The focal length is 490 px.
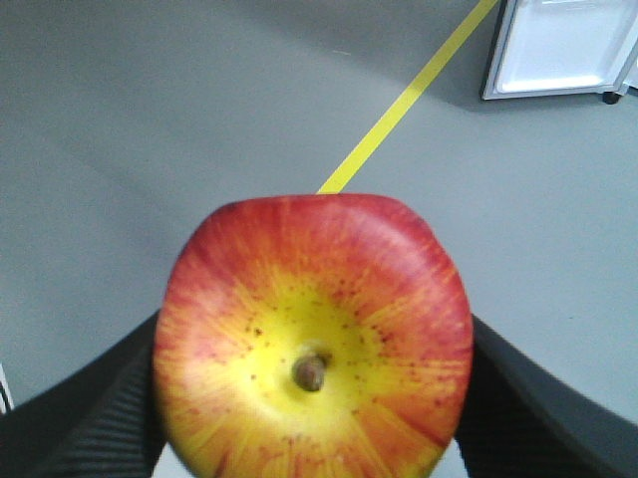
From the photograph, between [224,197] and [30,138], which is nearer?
[224,197]

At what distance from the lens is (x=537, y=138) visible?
4.644 feet

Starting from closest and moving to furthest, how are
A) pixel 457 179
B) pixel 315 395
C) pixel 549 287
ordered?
pixel 315 395, pixel 549 287, pixel 457 179

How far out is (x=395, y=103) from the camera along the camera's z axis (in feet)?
5.08

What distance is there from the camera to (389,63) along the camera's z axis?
165.0 centimetres

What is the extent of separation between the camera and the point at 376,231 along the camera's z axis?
115 millimetres

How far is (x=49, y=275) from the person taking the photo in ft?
4.36

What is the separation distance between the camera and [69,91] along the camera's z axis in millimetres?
1741

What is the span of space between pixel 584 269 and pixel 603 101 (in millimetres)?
584

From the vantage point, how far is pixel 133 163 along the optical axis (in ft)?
4.99

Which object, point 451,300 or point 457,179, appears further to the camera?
point 457,179

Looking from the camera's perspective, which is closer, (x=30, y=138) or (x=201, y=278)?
(x=201, y=278)

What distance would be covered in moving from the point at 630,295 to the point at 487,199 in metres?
0.39

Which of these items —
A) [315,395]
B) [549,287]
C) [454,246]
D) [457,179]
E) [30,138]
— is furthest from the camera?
[30,138]

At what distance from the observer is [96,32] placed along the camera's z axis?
1.92m

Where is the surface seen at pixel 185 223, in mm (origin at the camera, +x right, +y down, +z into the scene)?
(-367, 2, 1378)

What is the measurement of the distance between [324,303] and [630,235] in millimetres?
1356

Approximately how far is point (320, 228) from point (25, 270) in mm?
1461

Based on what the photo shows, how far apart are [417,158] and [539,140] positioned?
1.145 ft

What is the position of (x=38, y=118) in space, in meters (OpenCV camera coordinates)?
(-0.944, -0.355, 1.681)

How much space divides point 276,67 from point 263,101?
0.541 ft

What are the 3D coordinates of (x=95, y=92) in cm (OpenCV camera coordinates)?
(-77.2, -45.5, 172.5)

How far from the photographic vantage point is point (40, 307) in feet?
4.20
